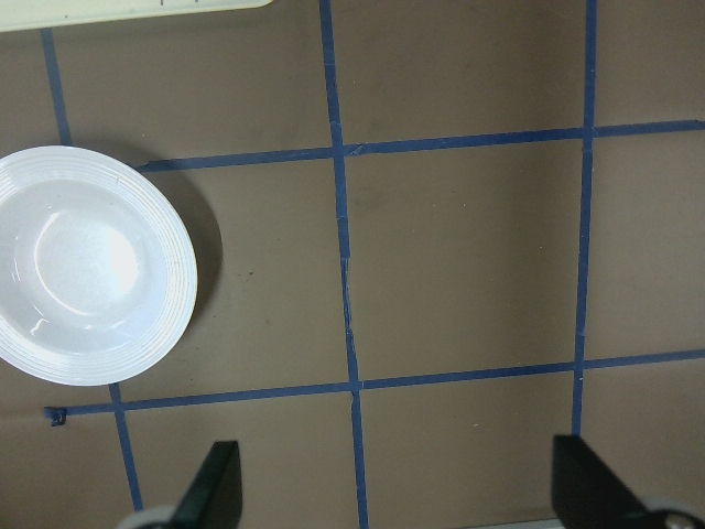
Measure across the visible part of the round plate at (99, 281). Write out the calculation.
True size ≈ 21.4 cm
Opposite edges: (98, 153), (98, 384)
Size in the image = 384 − 153 = 231 px
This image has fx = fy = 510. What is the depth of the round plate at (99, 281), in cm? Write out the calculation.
Depth = focal length × true size / size in the image = 510 × 21.4 / 231 = 47.2 cm
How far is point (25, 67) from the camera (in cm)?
44.8
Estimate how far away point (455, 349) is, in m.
0.529
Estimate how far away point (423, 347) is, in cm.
52.7
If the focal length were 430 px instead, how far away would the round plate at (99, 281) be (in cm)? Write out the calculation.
Depth = focal length × true size / size in the image = 430 × 21.4 / 231 = 39.8 cm
